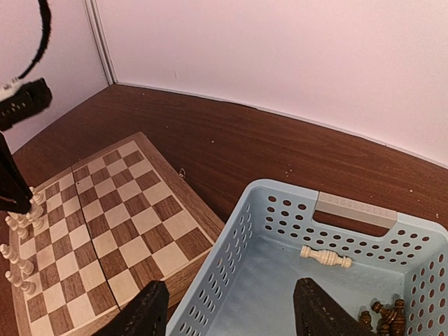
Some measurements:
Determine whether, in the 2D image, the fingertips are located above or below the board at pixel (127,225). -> In the 2D image, the fingertips are below the board at pixel (127,225).
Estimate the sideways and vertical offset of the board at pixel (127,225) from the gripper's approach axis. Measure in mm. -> Go 122 millimeters to the left and 82 millimeters down.
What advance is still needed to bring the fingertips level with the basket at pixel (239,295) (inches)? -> Roughly 3.2 inches ahead of the tips.
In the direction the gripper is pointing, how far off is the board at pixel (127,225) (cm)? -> Approximately 14.7 centimeters.
